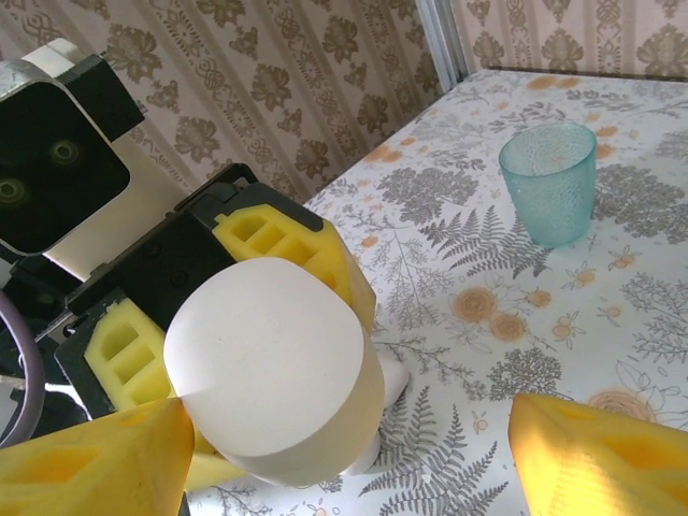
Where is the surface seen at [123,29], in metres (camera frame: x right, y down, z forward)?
(-0.289, -0.294, 0.535)

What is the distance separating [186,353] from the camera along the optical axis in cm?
9.2

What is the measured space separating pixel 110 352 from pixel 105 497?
0.225 ft

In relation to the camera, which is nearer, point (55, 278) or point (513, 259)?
point (55, 278)

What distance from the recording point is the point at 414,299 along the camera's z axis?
437mm

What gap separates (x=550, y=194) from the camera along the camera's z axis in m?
0.347

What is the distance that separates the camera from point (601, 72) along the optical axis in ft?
1.907

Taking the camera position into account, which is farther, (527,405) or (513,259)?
(513,259)

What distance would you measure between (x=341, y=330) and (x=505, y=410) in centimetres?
28.2

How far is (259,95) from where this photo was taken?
2.141 feet

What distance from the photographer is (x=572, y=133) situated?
36.5cm

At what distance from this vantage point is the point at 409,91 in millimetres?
786

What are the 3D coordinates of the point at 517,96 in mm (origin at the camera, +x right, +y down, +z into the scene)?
(256, -242, 625)

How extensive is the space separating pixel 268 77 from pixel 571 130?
45.9 cm

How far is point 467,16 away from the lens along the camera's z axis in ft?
2.333

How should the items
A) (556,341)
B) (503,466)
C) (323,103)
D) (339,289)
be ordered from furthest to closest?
(323,103) > (556,341) > (503,466) > (339,289)

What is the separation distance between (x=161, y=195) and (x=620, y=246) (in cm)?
38.3

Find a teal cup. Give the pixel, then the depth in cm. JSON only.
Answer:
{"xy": [548, 181], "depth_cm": 33.7}
